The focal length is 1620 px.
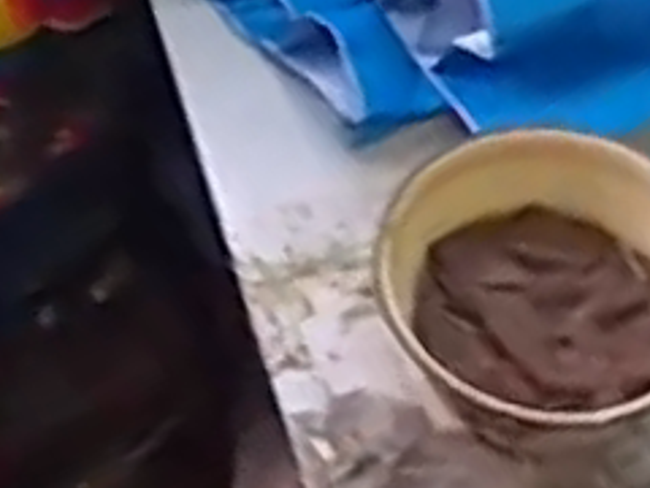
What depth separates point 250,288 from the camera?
0.773 metres

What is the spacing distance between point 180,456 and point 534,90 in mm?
701

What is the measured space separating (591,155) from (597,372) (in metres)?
0.100

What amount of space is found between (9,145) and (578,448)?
1.471 ft

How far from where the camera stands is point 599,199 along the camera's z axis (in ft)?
2.400

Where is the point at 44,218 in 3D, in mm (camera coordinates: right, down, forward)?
(-187, -17, 1076)

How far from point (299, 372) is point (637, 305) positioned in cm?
15.3

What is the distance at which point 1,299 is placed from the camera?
1130 mm

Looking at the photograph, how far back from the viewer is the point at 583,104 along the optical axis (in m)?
0.813

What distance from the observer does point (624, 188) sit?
730mm

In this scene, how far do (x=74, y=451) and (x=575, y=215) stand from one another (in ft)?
2.230

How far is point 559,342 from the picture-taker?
27.87 inches

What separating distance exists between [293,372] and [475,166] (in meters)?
0.124

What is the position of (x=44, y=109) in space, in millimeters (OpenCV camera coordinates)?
(-174, -83, 996)

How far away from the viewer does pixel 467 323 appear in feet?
2.345

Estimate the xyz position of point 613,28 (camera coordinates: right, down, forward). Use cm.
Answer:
(14.0, -10.5, 79.3)

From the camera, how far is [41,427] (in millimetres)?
1264

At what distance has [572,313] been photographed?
2.345 ft
